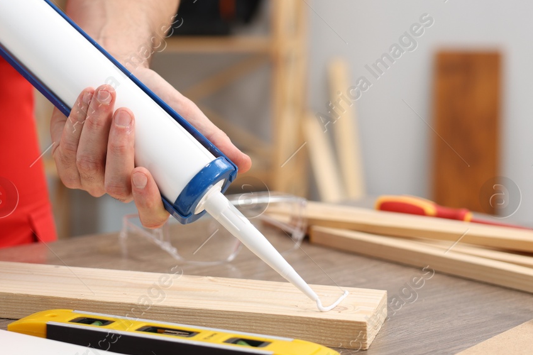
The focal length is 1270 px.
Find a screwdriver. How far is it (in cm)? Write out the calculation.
Location: (429, 209)
Endpoints: (376, 200), (523, 226)
Apparent size = √((523 − 376)² + (226 − 200)²) = 149 px
Physical size ≈ 14.3 cm
Depth = focal length × physical size / apparent size = 1270 × 14.3 / 149 = 121.9 cm
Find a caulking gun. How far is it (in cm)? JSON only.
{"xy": [63, 68], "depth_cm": 94.3}
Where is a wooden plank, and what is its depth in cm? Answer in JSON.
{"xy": [79, 291], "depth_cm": 94.2}
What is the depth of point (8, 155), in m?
1.21
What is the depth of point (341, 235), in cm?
114.4
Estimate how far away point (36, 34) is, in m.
0.94
